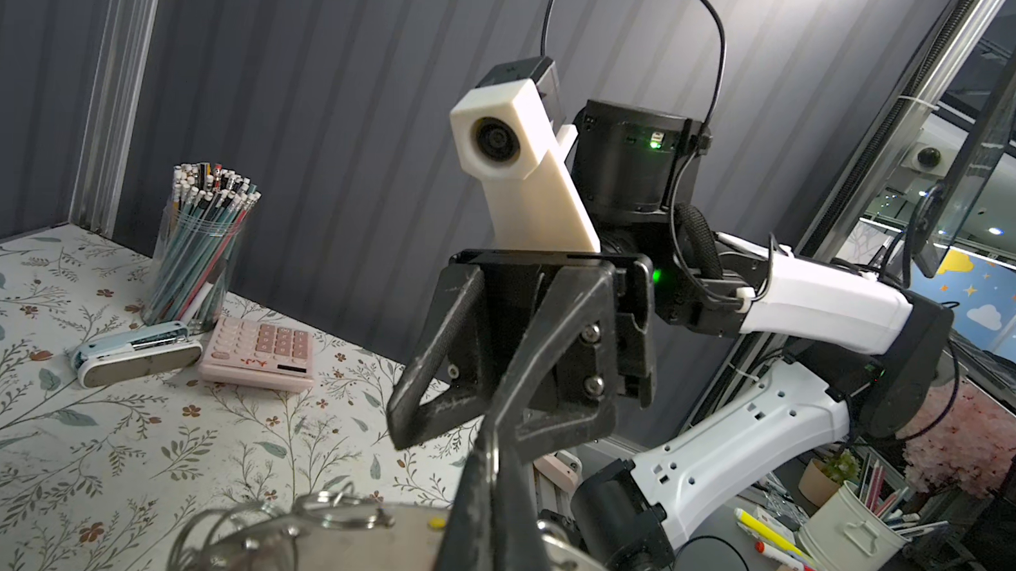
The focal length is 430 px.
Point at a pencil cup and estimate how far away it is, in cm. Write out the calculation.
Position in the image: (198, 244)
Edge pixels: (182, 315), (202, 219)
Span in pixels = √((202 - 182)² + (315 - 219)²) = 98 px
Real span ≈ 12.1 cm
Distance from the camera = focal length × real span / span in pixels = 430 × 12.1 / 98 = 53.1 cm
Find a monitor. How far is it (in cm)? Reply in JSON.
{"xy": [941, 212], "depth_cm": 46.3}
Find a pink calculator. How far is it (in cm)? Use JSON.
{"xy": [254, 352], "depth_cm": 52.7}
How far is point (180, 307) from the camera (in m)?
0.523
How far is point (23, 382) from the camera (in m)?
0.404
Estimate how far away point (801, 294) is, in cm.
32.2
